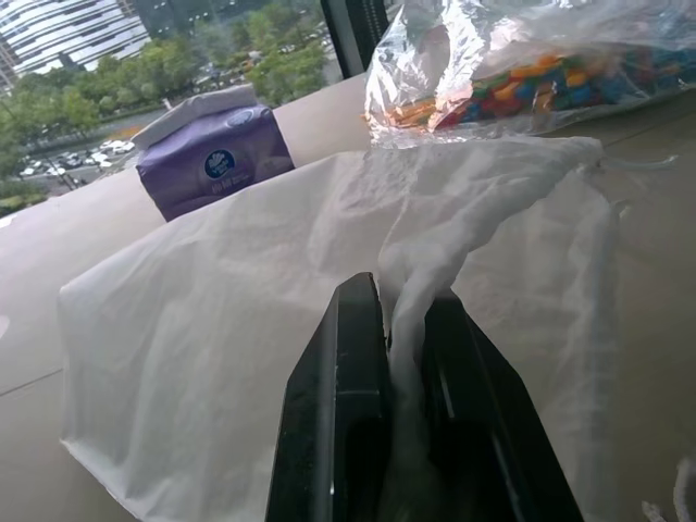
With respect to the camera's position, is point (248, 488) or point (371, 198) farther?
point (371, 198)

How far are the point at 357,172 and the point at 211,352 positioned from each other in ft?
0.25

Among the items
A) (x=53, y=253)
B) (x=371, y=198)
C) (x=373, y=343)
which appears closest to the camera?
(x=373, y=343)

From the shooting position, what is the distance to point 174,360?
129 mm

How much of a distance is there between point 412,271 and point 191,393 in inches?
3.11

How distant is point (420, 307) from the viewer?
0.230ft

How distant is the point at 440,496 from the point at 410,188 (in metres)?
0.09

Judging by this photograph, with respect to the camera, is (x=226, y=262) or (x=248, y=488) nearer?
(x=248, y=488)

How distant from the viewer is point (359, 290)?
0.08 meters

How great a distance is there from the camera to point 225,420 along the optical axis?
110 millimetres

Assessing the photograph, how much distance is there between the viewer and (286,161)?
0.39 meters

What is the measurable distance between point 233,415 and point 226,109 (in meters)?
0.34

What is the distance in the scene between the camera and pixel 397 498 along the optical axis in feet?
0.20

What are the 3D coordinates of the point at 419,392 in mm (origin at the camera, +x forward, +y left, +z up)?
(65, -11, -20)

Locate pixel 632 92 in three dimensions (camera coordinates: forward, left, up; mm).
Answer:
(297, -199, 119)

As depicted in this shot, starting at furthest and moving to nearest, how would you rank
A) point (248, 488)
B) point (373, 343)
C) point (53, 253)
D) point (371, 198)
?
1. point (53, 253)
2. point (371, 198)
3. point (248, 488)
4. point (373, 343)

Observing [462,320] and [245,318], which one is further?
[245,318]

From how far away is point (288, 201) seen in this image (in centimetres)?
15.3

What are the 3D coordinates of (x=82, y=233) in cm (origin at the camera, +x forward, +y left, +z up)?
(50.5, 31.6, 3.5)

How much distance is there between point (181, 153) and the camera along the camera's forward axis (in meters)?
0.34

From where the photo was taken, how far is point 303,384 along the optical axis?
6.5cm

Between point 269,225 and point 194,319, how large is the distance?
0.04m
